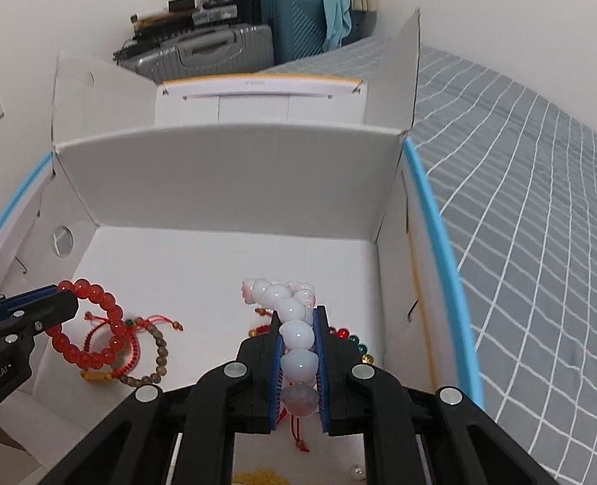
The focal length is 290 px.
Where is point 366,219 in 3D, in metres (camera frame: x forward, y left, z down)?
(0.251, -0.061, -0.021)

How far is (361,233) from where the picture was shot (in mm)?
266

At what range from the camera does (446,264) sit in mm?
117

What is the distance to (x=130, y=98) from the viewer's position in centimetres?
32.3

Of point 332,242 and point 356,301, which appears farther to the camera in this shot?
point 332,242

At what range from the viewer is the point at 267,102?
15.49 inches

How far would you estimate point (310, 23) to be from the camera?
0.73 m

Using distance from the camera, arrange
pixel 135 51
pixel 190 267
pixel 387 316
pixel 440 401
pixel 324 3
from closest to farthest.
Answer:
1. pixel 440 401
2. pixel 387 316
3. pixel 190 267
4. pixel 135 51
5. pixel 324 3

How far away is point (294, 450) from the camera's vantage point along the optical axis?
15.6 centimetres

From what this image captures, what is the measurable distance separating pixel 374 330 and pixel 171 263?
0.20 metres

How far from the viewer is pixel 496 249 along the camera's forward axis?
0.27 metres

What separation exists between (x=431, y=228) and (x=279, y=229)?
0.16 meters

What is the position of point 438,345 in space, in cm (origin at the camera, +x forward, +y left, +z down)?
(10.9, -6.2, 4.6)

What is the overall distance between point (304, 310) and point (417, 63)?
0.628ft

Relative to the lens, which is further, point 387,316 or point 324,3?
point 324,3

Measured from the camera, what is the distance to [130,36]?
586 millimetres

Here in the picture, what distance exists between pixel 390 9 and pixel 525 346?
122.2cm
